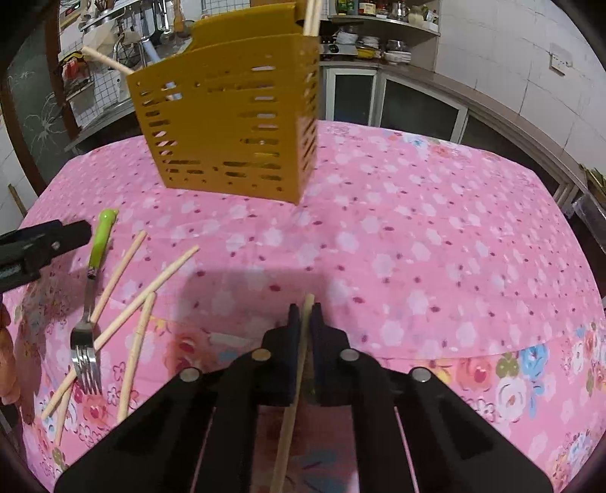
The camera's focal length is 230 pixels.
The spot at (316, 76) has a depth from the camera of 152 mm.
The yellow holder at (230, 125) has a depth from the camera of 145 mm.
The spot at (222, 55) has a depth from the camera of 102 mm.
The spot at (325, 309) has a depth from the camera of 131 mm.
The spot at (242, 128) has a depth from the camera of 146 mm.
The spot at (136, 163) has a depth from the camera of 250 mm.
